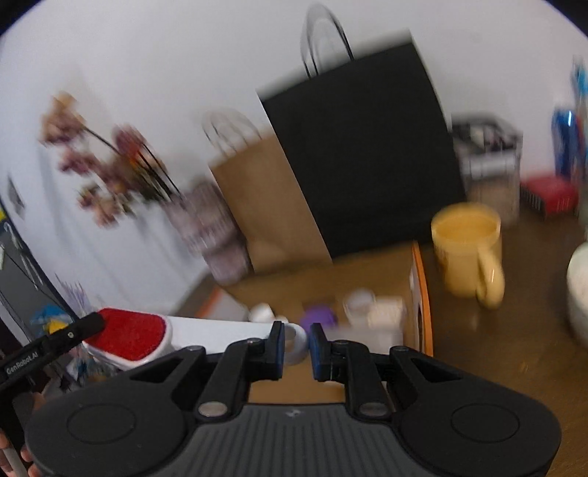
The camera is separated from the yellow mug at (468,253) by 27 centimetres.
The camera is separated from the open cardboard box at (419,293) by 27 centimetres.
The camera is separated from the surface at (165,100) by 50 centimetres.
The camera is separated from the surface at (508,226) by 34 centimetres.
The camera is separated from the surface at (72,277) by 142 centimetres.
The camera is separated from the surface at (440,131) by 30 centimetres.
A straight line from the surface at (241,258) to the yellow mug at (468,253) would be 49 centimetres long.
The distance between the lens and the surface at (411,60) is 25 centimetres.
